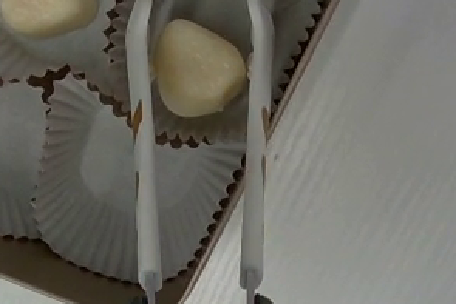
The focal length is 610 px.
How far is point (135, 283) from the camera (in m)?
0.234
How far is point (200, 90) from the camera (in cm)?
19.7
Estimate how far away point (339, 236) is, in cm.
25.6
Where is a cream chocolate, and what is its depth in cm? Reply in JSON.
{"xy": [200, 68], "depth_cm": 19.6}
